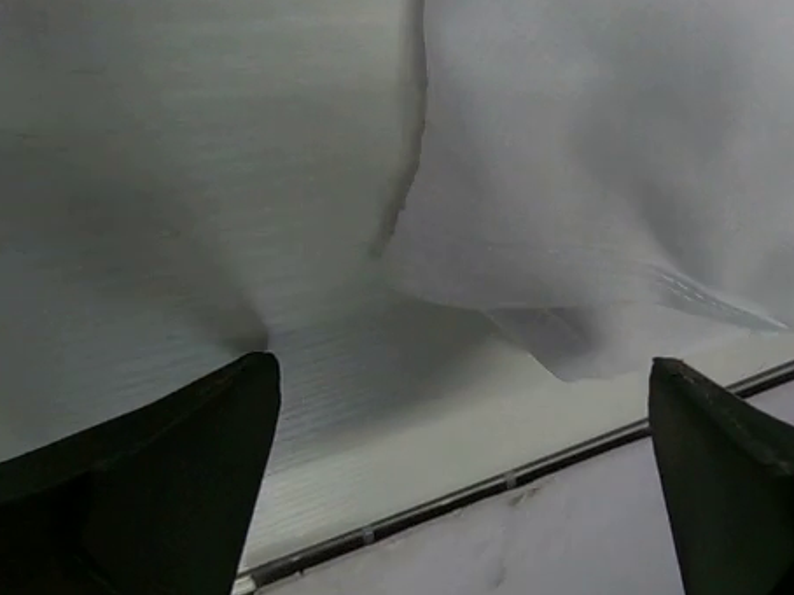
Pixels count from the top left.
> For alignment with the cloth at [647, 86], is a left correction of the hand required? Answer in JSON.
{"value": false}
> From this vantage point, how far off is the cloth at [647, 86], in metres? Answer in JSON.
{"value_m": 0.137}
